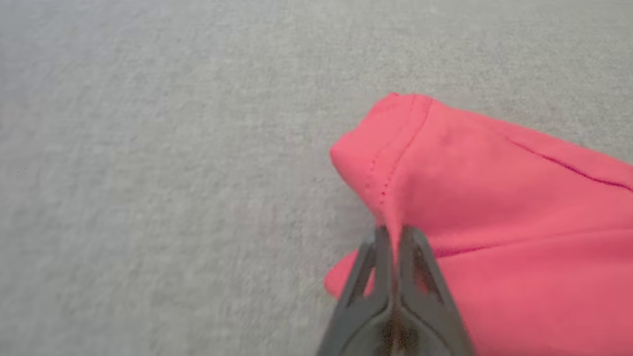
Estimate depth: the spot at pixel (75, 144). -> Roughly 0.168 m.
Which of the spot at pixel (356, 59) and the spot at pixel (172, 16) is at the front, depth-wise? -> The spot at pixel (356, 59).
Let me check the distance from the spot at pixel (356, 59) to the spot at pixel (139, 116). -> Roughly 0.093 m.
